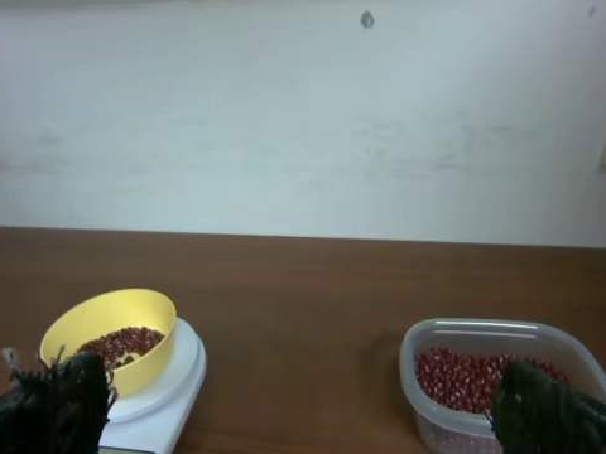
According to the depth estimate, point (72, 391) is 8.2 centimetres from the camera.
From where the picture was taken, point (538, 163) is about 59.8 centimetres away.
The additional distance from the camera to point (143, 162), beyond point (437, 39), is 14.8 centimetres.
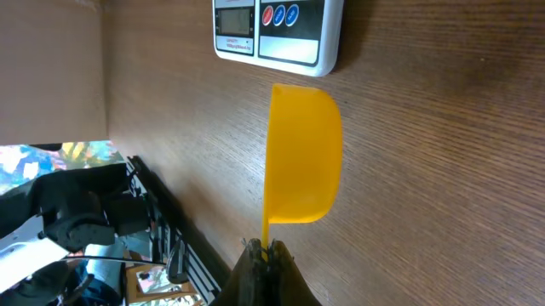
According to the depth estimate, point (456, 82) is 13.8 centimetres from the camera.
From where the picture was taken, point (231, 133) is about 30.9 centimetres away.
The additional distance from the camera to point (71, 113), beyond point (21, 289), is 39.7 centimetres.
